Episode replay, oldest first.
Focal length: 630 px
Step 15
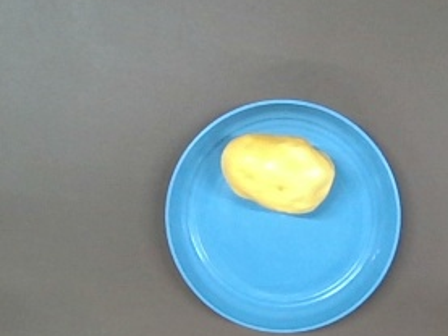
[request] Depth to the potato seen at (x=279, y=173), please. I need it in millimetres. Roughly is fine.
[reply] about 489 mm
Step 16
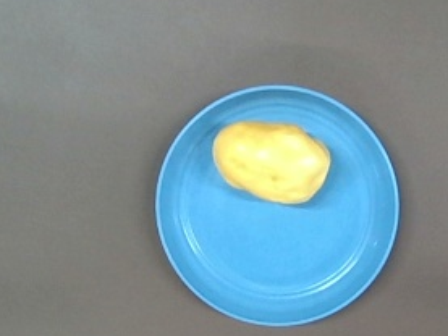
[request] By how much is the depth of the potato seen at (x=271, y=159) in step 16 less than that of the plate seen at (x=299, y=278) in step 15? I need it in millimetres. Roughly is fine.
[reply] 76 mm
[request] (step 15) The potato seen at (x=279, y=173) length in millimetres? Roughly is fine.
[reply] about 88 mm
